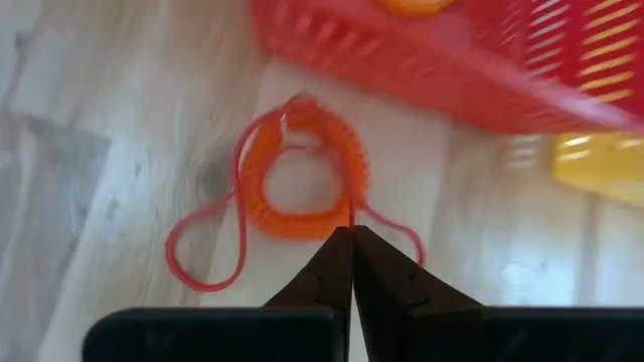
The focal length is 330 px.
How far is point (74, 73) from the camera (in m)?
0.111
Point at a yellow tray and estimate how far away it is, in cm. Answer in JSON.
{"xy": [598, 157], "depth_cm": 13.9}
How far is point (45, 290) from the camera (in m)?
0.105
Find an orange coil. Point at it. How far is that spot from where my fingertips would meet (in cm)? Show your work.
Where the fingertips would meet: at (354, 241), depth ≈ 11.0 cm
Orange coil: at (305, 119), depth ≈ 13.0 cm
Forward = object depth - fingertip depth = 13.0 - 11.0 = 2.0 cm
Right of the fingertips ≈ -1.8 cm
Down from the fingertips ≈ -4.5 cm
Distance = √(forward² + right² + down²) = √(2.0² + (-1.8)² + (-4.5)²) = 5.2 cm
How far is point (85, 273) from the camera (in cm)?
10.8
